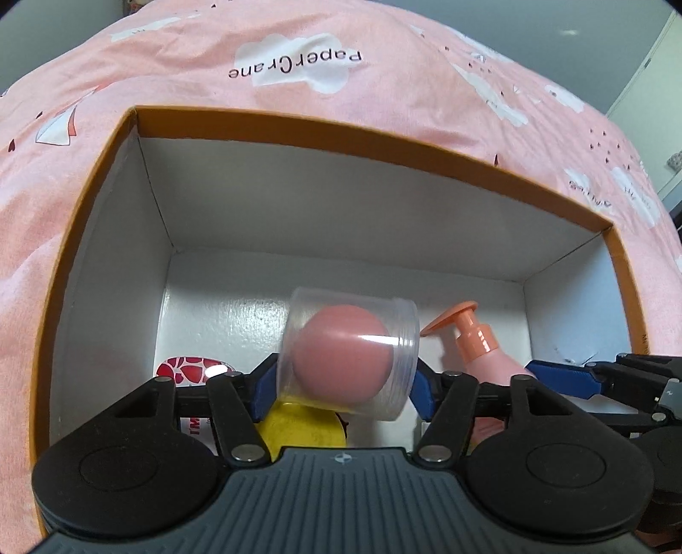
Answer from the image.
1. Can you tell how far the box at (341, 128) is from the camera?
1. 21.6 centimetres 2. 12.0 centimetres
2. 12.0 centimetres
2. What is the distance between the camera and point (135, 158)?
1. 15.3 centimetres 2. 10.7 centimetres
2. 10.7 centimetres
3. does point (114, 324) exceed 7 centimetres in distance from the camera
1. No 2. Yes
2. Yes
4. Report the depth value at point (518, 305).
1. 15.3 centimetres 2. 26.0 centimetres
2. 26.0 centimetres
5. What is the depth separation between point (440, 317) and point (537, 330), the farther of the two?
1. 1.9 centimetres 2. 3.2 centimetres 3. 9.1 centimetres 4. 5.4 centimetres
2. 3.2 centimetres
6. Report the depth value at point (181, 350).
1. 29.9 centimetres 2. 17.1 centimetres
2. 17.1 centimetres
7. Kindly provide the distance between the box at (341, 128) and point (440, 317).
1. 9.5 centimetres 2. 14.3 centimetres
2. 14.3 centimetres
